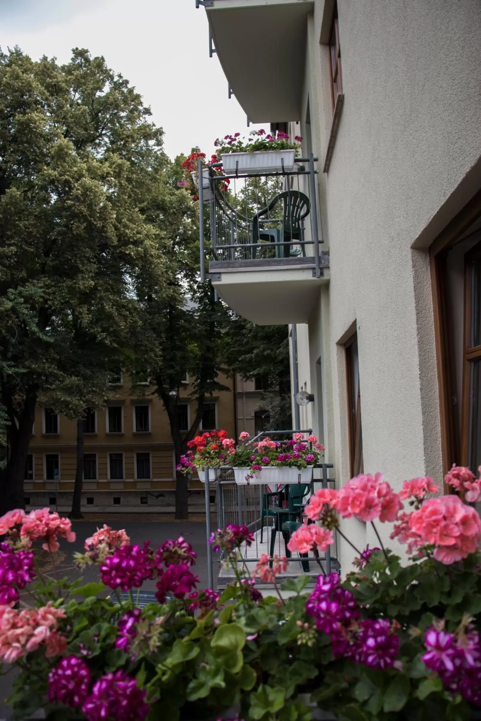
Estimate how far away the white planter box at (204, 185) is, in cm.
786.3
